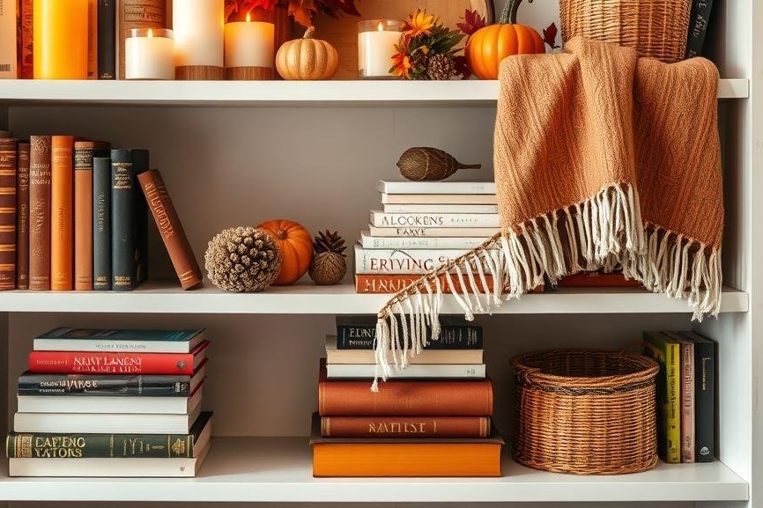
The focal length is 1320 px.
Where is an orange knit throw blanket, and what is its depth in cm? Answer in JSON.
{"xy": [588, 187], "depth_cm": 176.9}
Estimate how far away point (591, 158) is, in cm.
176.9
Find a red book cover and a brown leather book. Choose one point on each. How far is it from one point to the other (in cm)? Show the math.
Red book cover: at (115, 363), depth ~ 185.6 cm
Brown leather book: at (404, 397), depth ~ 185.1 cm
Gap in the image plane ~ 40.9 cm
Depth gap = 185.6 - 185.1 = 0.5 cm
Straight-line distance = sqrt(gap in the image plane**2 + depth gap**2) = sqrt(40.9**2 + 0.5**2) = 40.9 cm
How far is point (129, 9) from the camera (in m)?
1.878
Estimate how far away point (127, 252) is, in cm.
184.6
